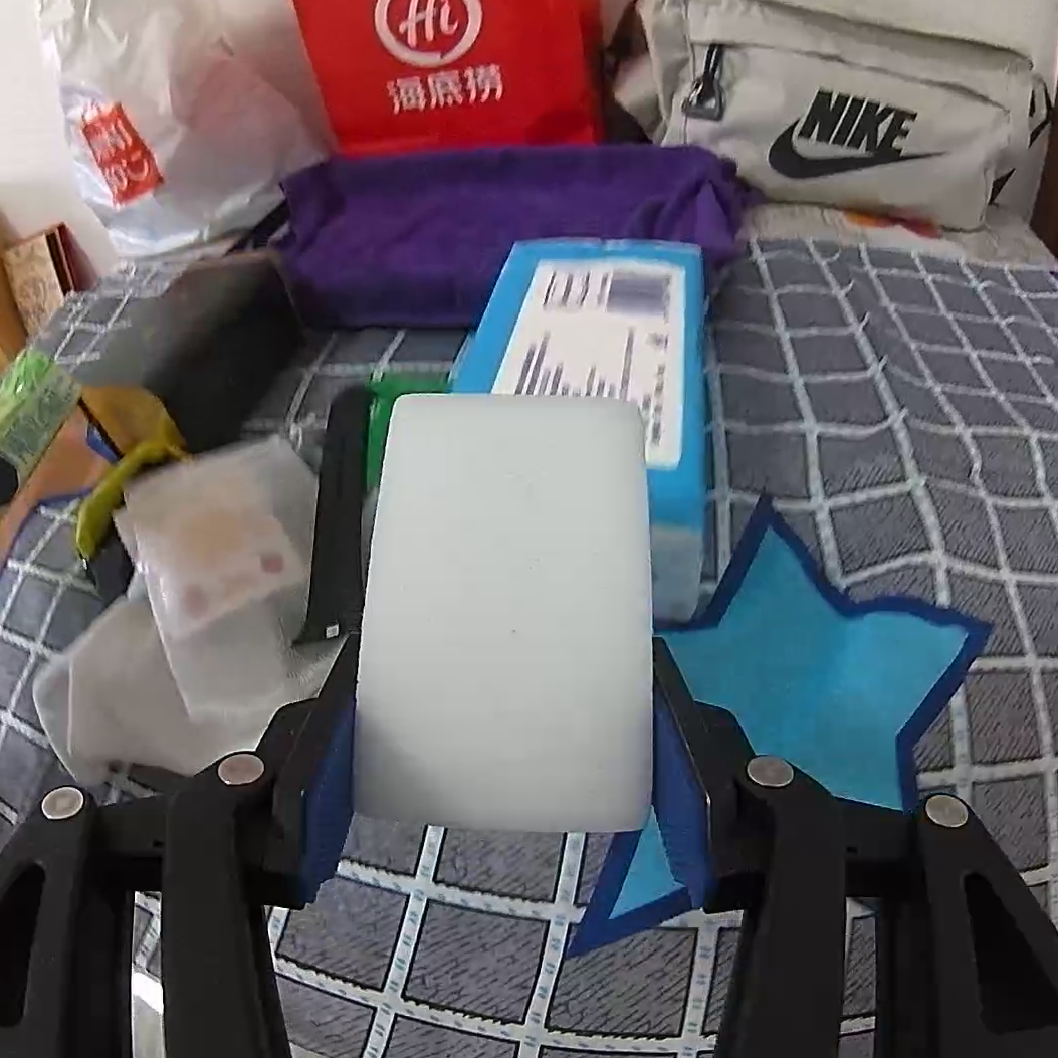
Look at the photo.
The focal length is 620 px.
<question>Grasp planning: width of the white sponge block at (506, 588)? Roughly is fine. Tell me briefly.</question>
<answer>I'd say 50 mm.</answer>
